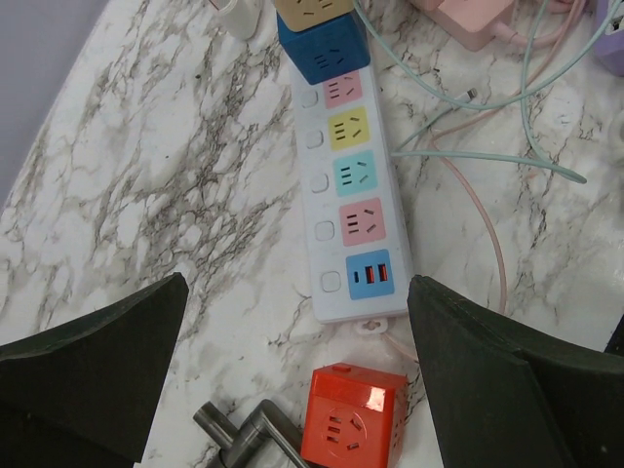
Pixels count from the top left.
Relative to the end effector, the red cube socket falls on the right.
